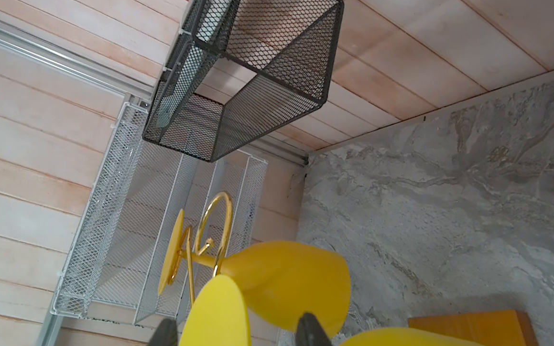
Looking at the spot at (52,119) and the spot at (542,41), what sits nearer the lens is the spot at (542,41).
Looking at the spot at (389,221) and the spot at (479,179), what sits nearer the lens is the spot at (479,179).
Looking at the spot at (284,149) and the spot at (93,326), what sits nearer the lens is the spot at (93,326).
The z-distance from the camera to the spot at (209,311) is 6.0 inches.
